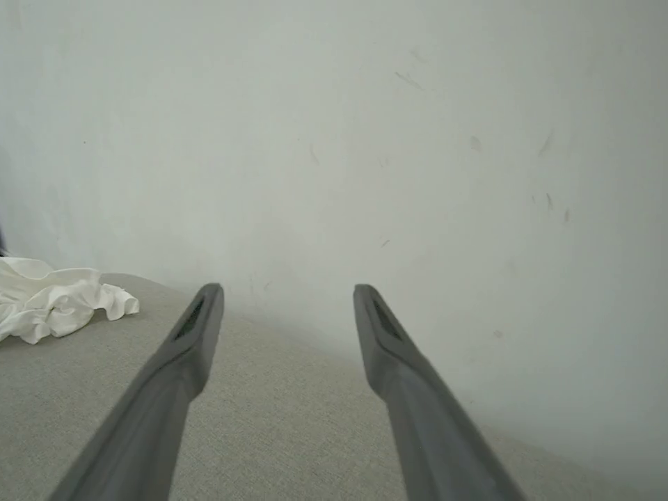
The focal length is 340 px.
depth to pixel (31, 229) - 108 cm.
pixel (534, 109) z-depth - 34 cm.
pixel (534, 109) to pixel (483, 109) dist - 4 cm.
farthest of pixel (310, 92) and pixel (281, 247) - Pixel (281, 247).
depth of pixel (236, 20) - 45 cm.
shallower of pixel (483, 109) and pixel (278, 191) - Pixel (483, 109).
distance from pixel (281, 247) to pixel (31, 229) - 114 cm.
